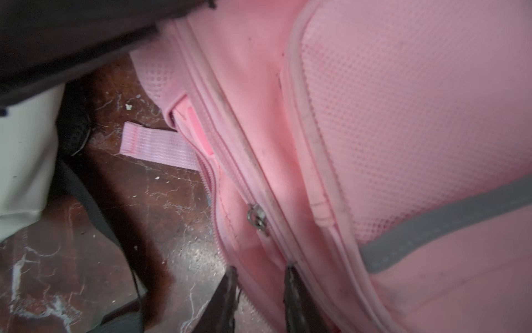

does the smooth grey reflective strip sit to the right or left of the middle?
right
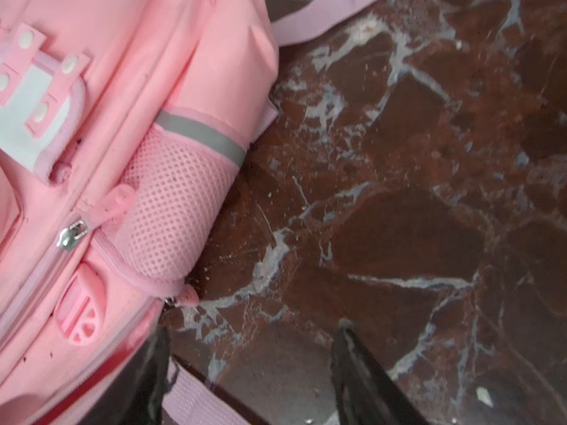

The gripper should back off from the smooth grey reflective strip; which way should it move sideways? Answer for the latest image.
right
